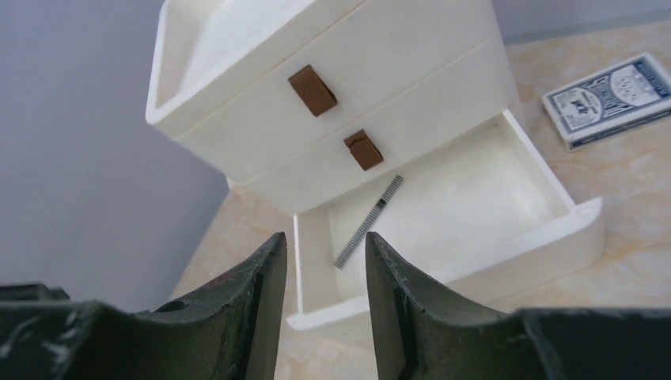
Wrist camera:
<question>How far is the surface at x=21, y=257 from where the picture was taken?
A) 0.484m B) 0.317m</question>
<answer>A</answer>
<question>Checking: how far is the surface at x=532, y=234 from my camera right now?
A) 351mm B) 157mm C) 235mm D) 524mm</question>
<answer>C</answer>
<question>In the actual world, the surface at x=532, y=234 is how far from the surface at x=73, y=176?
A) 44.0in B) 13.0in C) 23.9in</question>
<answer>C</answer>
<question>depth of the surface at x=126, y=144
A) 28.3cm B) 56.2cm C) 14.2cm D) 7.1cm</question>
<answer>B</answer>
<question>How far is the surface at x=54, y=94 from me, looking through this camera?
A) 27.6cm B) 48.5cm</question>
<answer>B</answer>
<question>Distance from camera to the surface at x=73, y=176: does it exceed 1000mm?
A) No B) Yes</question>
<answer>A</answer>
